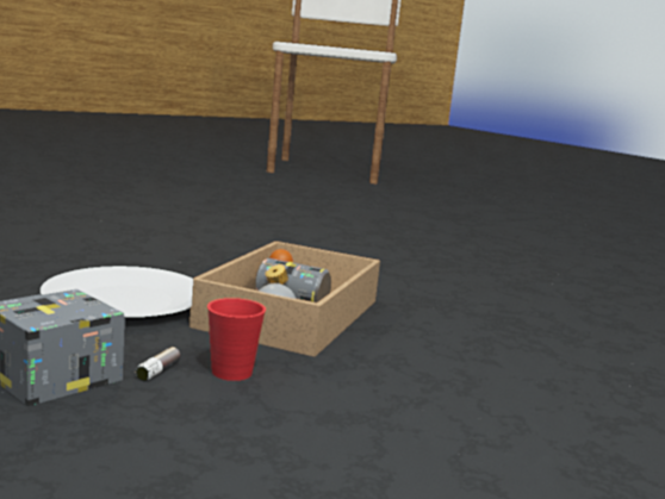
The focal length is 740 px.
Seen from the camera, of the gear at x=277, y=274 and the cup at x=234, y=336 the further one is the gear.
The cup at x=234, y=336 and the box at x=53, y=344 sit about 8.3 inches from each other.
Comparing the box at x=53, y=344 and the point at x=99, y=293, the more distant object is the point at x=99, y=293.
In camera coordinates, the plate at x=129, y=288 has a depth of 48.6 inches.
